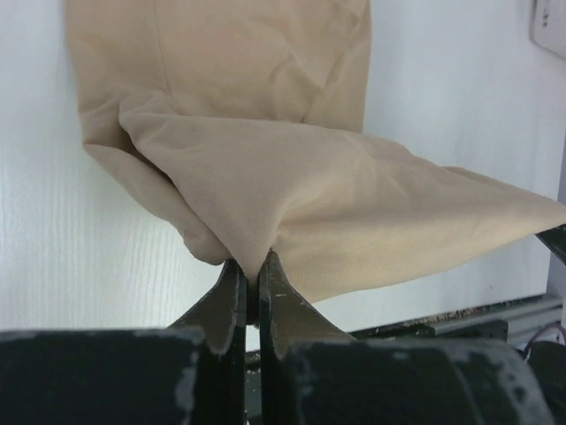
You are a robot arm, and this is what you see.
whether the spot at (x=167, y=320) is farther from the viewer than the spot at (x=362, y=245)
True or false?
True.
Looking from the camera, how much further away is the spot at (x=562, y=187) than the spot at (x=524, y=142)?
Roughly 12.4 cm.
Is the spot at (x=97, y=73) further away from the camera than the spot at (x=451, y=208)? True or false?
True.
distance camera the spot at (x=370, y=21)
Roughly 39.1 cm.
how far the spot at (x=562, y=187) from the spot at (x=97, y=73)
Roughly 78.6 cm.
